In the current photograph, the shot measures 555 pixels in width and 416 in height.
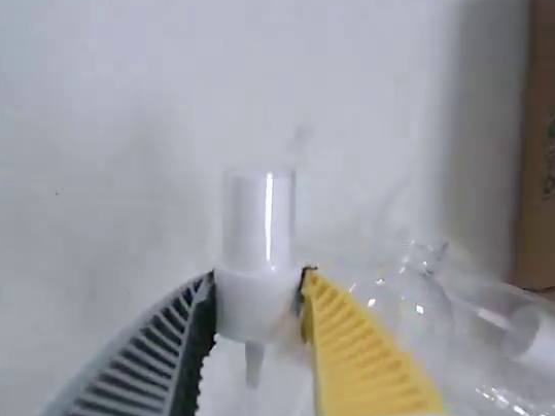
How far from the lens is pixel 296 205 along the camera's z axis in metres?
0.201

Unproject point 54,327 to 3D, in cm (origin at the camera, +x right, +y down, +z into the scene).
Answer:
(-9.0, 4.8, 18.6)

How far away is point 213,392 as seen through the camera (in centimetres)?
18.4

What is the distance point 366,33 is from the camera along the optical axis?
0.219 meters

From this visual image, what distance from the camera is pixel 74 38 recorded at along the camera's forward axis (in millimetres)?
211

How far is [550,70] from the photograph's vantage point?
0.643 ft

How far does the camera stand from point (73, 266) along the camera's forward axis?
19.1cm

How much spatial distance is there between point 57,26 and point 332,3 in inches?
5.07

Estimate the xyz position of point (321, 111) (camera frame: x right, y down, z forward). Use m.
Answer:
(0.020, -0.044, 0.210)

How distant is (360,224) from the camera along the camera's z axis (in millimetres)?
201

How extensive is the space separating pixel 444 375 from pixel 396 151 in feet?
0.311

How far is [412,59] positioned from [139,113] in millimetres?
127

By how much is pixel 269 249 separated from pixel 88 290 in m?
0.104

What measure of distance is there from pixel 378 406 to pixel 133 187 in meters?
0.147

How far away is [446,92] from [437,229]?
6.4 cm

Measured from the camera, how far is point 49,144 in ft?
0.657

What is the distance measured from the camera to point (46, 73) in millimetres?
207

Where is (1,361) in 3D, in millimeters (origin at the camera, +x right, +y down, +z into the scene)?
(-109, 61, 182)
